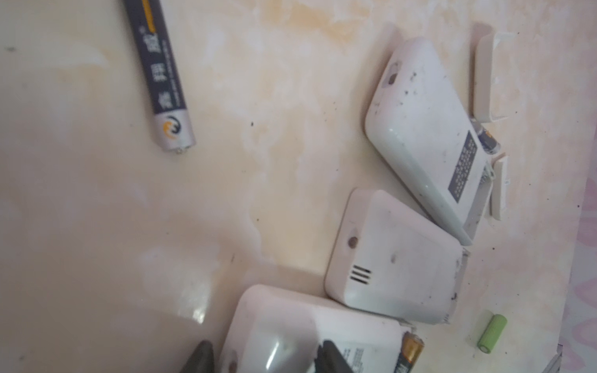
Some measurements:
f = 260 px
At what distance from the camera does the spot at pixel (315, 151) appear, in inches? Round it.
Close to 5 in.
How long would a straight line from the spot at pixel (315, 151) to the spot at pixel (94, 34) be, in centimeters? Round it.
roughly 8 cm
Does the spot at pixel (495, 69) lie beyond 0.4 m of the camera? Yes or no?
no
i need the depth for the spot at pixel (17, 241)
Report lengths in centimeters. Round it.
Somewhere near 6 cm.
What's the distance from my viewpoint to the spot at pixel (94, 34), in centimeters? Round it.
It's 7 cm away.
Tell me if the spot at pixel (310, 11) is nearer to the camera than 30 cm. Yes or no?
yes
